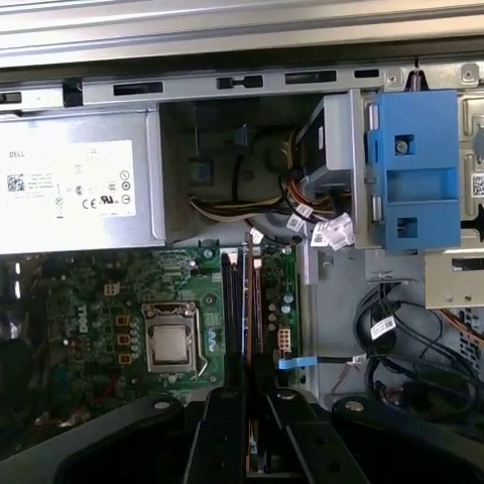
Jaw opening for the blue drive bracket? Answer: 44 millimeters, roughly.
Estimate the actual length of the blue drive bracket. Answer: 82 millimeters.
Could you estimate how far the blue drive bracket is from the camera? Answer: Roughly 208 millimeters from the viewpoint.
